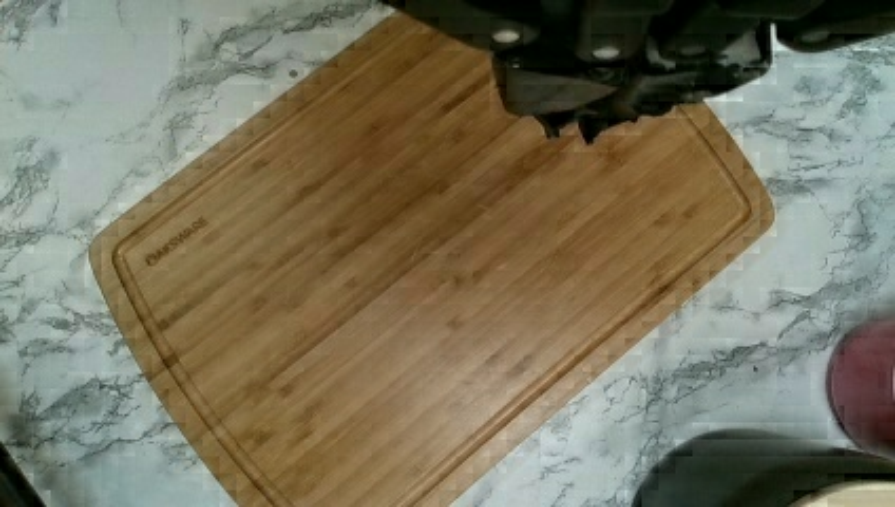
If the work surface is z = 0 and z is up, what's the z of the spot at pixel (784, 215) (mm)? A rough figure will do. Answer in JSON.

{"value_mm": 0}

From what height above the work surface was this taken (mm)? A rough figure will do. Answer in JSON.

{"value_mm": 461}

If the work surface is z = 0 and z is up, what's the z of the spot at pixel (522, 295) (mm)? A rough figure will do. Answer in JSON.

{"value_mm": 16}

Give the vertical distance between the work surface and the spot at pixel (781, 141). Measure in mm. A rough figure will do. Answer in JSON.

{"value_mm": 0}

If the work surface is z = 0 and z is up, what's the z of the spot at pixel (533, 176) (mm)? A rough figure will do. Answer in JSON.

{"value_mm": 18}

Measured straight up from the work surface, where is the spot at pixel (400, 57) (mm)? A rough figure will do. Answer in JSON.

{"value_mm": 17}

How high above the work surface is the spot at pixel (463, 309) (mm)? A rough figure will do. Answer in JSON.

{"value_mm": 15}

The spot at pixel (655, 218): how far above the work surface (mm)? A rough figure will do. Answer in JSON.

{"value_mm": 17}

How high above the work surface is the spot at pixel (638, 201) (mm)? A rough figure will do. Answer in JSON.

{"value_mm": 18}

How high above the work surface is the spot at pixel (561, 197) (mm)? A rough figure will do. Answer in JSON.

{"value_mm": 18}

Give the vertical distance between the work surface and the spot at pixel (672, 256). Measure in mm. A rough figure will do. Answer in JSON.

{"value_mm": 16}

